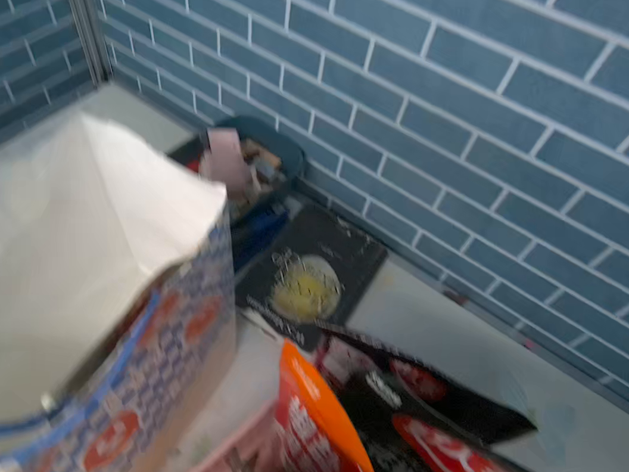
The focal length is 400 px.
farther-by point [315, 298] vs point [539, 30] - 5in
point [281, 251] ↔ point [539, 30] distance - 15in
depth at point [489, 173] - 21in
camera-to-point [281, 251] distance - 24in
